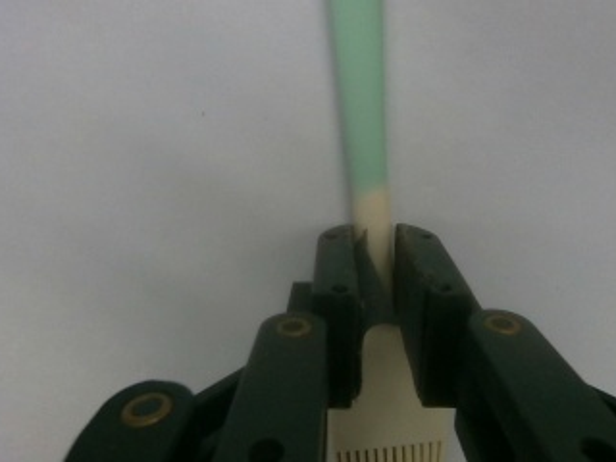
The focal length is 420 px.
**What's the 3D distance the spot at (x=597, y=399) to the spot at (x=12, y=174), in mm? Return JSON.**
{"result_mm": 149}

**camera to the spot at (x=12, y=174) distance pls
Measure in mm. Return JSON.**
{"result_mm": 126}

**Let me know the depth of the spot at (x=60, y=101). Measure in mm. Return JSON.**
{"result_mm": 123}

**Distance of the spot at (x=385, y=156) from the lens, in mm? Return JSON.**
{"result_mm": 128}

**Looking at this photo, what's the depth of the spot at (x=112, y=58), in mm? Return JSON.**
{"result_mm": 121}

**In terms of distance to the camera, which is greater: the spot at (x=597, y=399) or the spot at (x=76, y=126)? Return JSON.**
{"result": "spot at (x=76, y=126)"}

**What's the distance from my viewpoint to the spot at (x=599, y=189), in mm? Return JSON.**
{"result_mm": 128}

